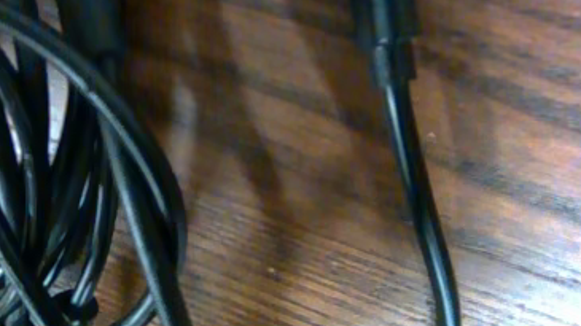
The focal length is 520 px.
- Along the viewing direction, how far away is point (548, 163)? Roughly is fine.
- ~8 cm.
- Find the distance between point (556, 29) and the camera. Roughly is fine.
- ~7 cm.
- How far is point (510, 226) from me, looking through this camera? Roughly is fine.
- ~8 cm.
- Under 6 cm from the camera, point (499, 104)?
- No.
